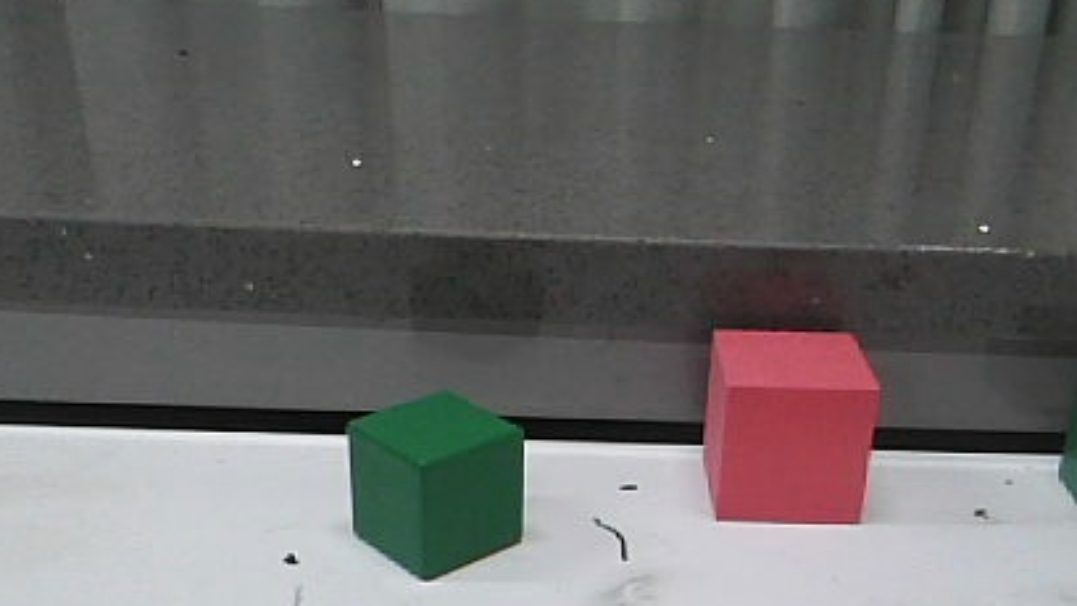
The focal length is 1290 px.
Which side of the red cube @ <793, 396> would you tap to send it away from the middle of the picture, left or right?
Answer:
Left.
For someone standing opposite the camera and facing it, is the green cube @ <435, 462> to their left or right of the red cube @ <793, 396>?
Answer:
Right.
